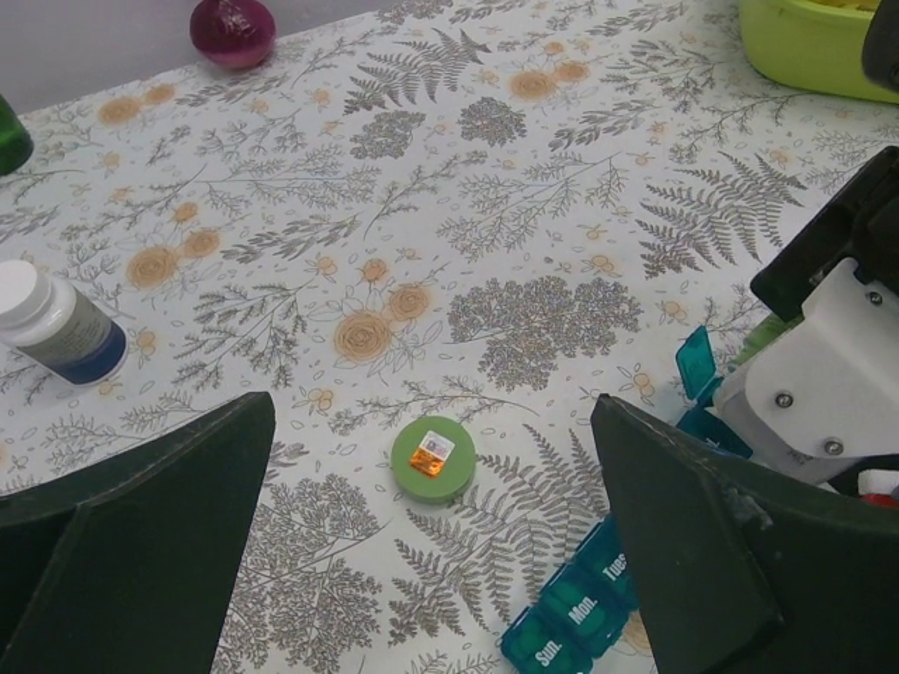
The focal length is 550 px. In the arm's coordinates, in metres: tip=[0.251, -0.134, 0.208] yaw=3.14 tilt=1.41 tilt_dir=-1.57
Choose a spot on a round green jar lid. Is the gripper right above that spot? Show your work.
Round green jar lid: pixel (441, 487)
Spot straight below the gripper: (448, 543)
Offset right in the image ≈ -0.003 m
Offset up in the image ≈ 0.027 m
Image right, in the arm's axes = (cos(yaw), sin(yaw)) = (cos(3.14), sin(3.14)) = (-1.000, 0.002)
Image up, in the arm's axes = (-sin(yaw), cos(yaw)) = (-0.002, -1.000)
Move = offset right · image right + offset up · image up = -0.003 · (-1.000, 0.002) + 0.027 · (-0.002, -1.000) = (0.003, -0.027) m
Goal = tip + move = (0.251, -0.134) + (0.003, -0.027) = (0.254, -0.161) m
Length of the move = √(0.003² + (-0.027)²) = 0.027 m
Lined up (within 0.02 m)? 0.027 ≥ 0.02, so no
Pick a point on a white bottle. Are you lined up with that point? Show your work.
White bottle: pixel (51, 323)
Spot straight below the gripper: (448, 543)
Offset right in the image ≈ -0.233 m
Offset up in the image ≈ 0.114 m
Image right, in the arm's axes = (cos(yaw), sin(yaw)) = (cos(3.14), sin(3.14)) = (-1.000, 0.002)
Image up, in the arm's axes = (-sin(yaw), cos(yaw)) = (-0.002, -1.000)
Move = offset right · image right + offset up · image up = -0.233 · (-1.000, 0.002) + 0.114 · (-0.002, -1.000) = (0.233, -0.114) m
Goal = tip + move = (0.251, -0.134) + (0.233, -0.114) = (0.484, -0.248) m
Length of the move = √(0.233² + (-0.114)²) = 0.259 m
Lined up (within 0.02 m)? 0.259 ≥ 0.02, so no
